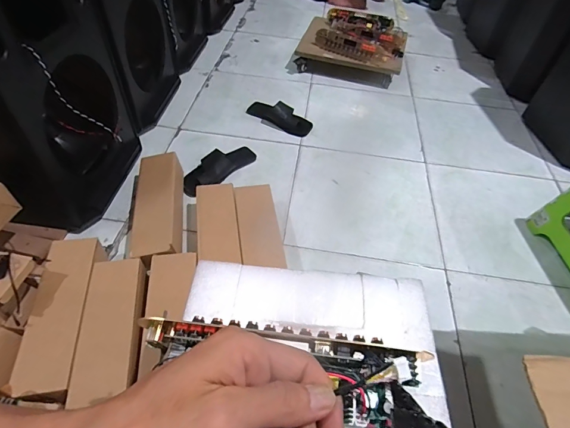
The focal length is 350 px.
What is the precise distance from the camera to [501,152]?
1150 mm

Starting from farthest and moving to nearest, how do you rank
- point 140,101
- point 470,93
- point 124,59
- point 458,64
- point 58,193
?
point 458,64 > point 470,93 > point 140,101 > point 124,59 > point 58,193

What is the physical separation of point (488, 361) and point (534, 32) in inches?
46.80

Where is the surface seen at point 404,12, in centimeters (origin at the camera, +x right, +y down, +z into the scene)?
(62.4, -104.8, 184.2)

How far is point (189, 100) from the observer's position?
1234mm

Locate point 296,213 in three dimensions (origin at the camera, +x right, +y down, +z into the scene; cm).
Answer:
(3.0, -0.1, 93.0)

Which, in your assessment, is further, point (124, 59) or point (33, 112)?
point (124, 59)

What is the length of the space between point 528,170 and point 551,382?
939mm

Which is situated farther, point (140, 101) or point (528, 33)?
point (528, 33)

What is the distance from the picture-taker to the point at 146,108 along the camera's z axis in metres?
1.09

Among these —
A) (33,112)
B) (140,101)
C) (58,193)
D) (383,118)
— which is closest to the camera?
(33,112)

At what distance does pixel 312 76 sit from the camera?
1386mm

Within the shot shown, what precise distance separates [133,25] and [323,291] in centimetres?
97.5

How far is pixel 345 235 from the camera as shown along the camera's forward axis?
0.89 m

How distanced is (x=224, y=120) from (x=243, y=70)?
356 mm

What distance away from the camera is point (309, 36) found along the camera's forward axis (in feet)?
4.71

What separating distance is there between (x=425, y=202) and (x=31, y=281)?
0.94m

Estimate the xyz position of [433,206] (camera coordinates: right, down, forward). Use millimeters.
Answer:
(412, -21, 978)

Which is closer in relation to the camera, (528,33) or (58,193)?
(58,193)

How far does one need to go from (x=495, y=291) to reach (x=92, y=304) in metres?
0.86

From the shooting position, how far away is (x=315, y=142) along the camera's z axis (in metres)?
1.14

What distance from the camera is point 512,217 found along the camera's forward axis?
96.0 centimetres

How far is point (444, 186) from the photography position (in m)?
1.03
